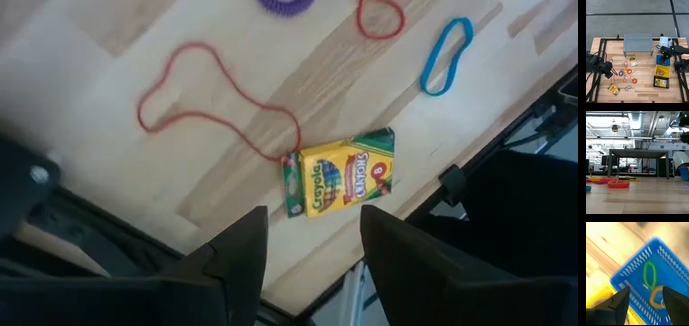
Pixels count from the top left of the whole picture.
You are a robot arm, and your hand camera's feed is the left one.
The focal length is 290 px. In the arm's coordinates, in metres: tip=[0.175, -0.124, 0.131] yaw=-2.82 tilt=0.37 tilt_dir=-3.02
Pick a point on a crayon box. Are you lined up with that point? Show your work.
Crayon box: pixel (341, 172)
Where the gripper would land: (239, 119)
Offset right in the image ≈ 0.091 m
Offset up in the image ≈ -0.057 m
Image right, in the arm's axes = (cos(yaw), sin(yaw)) = (cos(-2.82), sin(-2.82)) = (-0.949, -0.316)
Image up, in the arm's axes = (-sin(yaw), cos(yaw)) = (0.316, -0.949)
Move = offset right × image right + offset up × image up = 0.091 × (-0.949, -0.316) + (-0.057) × (0.316, -0.949) = (-0.104, 0.025) m
Target = tip + move = (0.175, -0.124) + (-0.104, 0.025) = (0.071, -0.099) m
Distance to move = √((-0.104)² + 0.025²) = 0.107 m
Lined up (within 0.02 m)? 0.107 ≥ 0.02, so no
